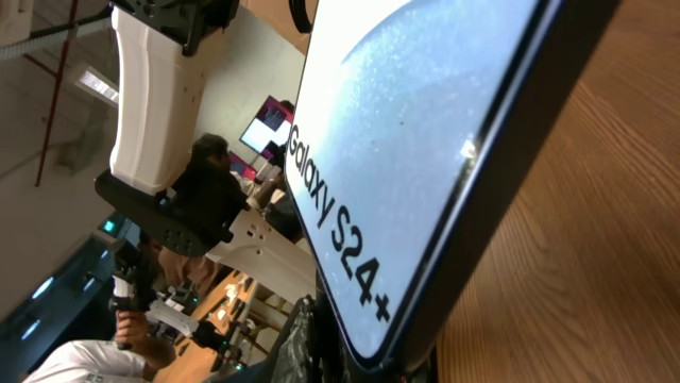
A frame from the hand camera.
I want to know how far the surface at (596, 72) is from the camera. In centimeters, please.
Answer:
The estimated depth of the surface at (596, 72) from the camera is 60.1 centimetres.
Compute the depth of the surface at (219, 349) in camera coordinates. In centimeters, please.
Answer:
Measured from the camera, the surface at (219, 349) is 141.5 centimetres away.
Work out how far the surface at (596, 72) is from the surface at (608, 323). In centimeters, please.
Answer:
The distance of the surface at (596, 72) from the surface at (608, 323) is about 46.0 centimetres.
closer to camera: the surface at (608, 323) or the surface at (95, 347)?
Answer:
Comparing the surface at (608, 323) and the surface at (95, 347), the smaller distance from the camera belongs to the surface at (608, 323).
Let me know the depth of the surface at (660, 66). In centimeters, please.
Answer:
From the viewpoint of this photo, the surface at (660, 66) is 49.9 centimetres away.
